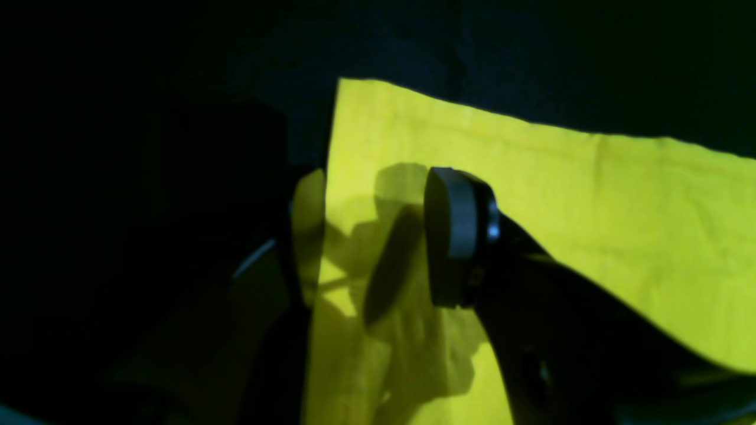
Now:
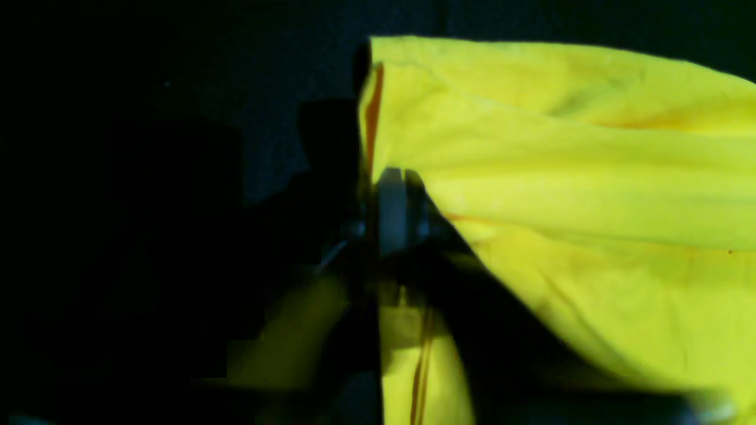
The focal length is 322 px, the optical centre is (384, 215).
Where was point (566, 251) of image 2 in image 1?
out of view
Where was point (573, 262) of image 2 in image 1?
out of view
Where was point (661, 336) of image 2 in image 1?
out of view
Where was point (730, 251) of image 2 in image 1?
out of view
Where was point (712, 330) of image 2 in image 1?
out of view
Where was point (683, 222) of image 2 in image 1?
out of view
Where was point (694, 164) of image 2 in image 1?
out of view
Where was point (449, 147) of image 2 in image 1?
out of view
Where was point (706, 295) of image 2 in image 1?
out of view
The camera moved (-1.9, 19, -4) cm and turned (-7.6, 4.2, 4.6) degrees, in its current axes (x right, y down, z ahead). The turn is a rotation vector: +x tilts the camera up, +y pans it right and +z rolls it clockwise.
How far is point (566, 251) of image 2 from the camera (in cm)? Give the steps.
Match in image 1: out of view, so can't triangulate
Depth by eye ≈ 15.1 cm
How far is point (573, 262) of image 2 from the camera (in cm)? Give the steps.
Match in image 1: out of view, so can't triangulate
Depth by eye ≈ 15.1 cm
